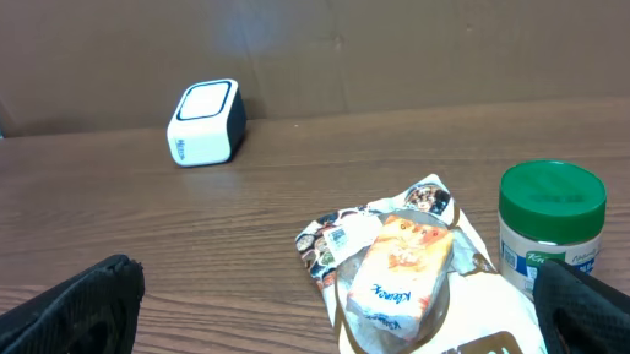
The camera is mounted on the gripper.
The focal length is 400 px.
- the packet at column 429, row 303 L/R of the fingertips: Right.
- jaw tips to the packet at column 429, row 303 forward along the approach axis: 104 mm.
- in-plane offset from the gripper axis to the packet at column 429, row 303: 50 mm right, 123 mm down.
